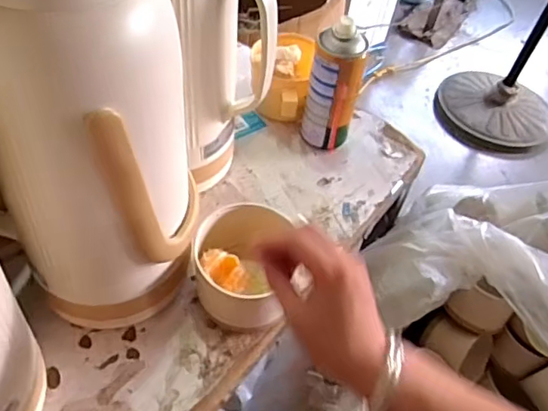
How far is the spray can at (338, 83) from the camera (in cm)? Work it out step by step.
Opposite edges: (348, 16), (321, 149)
Physical span ≈ 17.3 cm
Apparent span = √((348 - 321)² + (149 - 16)²) = 136 px
Focal length ≈ 550 px
Distance from the camera = focal length × physical span / apparent span = 550 × 17.3 / 136 = 70.0 cm
